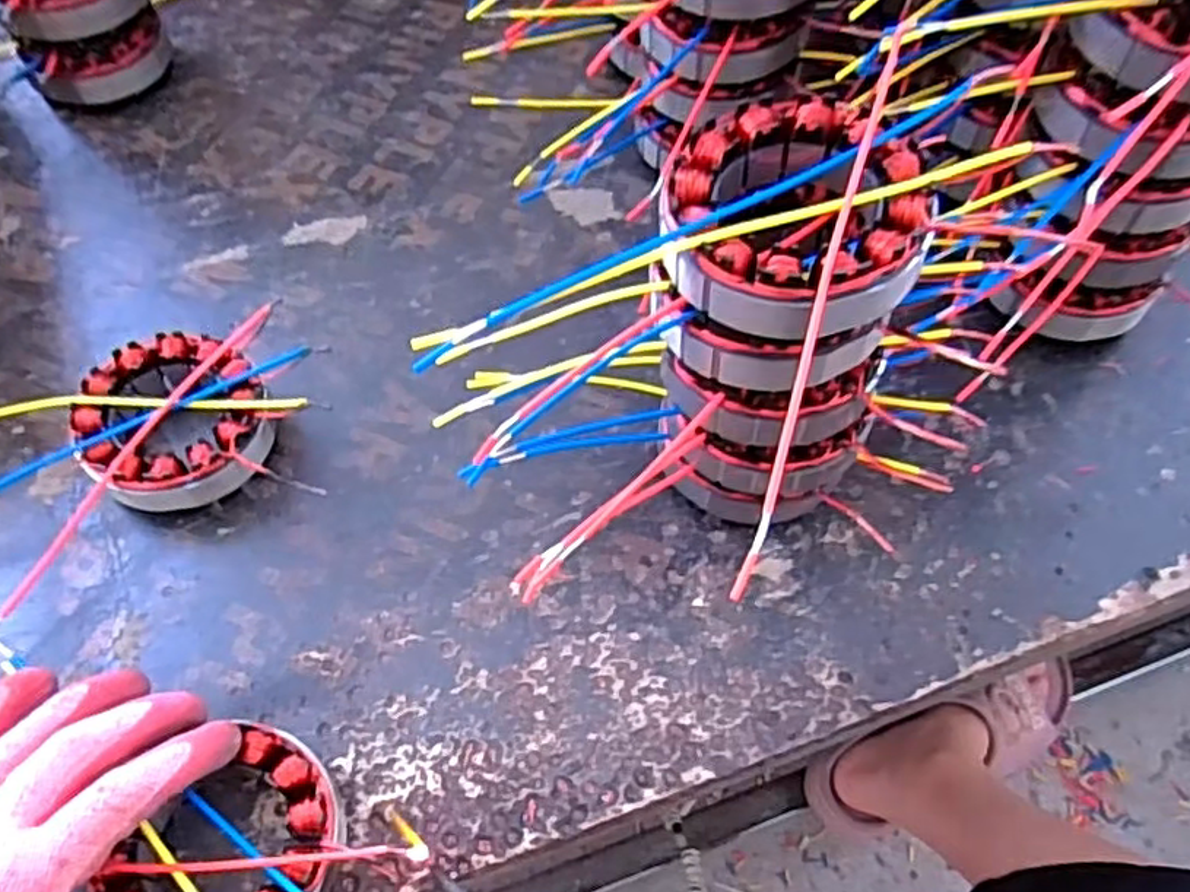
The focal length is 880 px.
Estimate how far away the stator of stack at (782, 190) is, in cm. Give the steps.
Opposite edges: (666, 217), (929, 217)
Actual span ≈ 8.7 cm
Span in the image = 929 - 666 = 263 px
Distance = focal length × actual span / span in the image = 880 × 8.7 / 263 = 29.1 cm
